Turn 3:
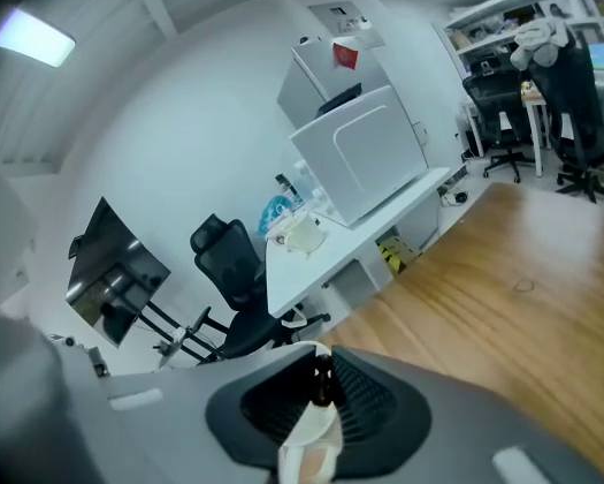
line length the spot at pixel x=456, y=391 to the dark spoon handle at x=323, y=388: 3.0 inches
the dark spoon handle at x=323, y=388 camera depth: 3.4 inches
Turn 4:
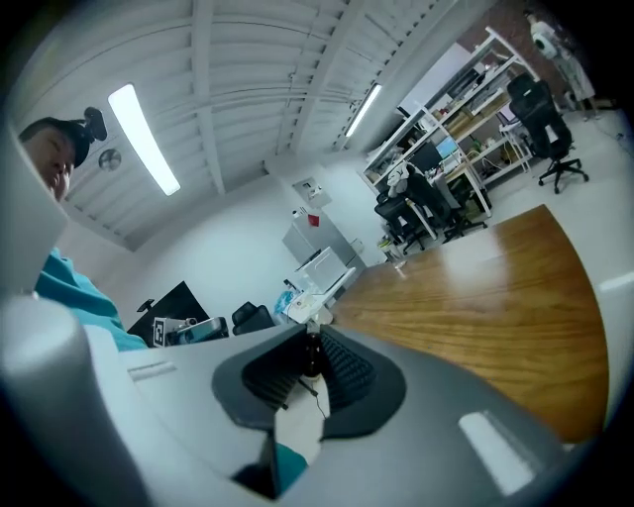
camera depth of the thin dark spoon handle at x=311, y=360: 3.8 inches
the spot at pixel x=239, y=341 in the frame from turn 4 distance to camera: 2.7 inches
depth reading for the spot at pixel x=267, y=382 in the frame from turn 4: 2.4 inches
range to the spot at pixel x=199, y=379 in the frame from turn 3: 2.1 inches
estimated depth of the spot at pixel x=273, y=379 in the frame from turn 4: 2.6 inches
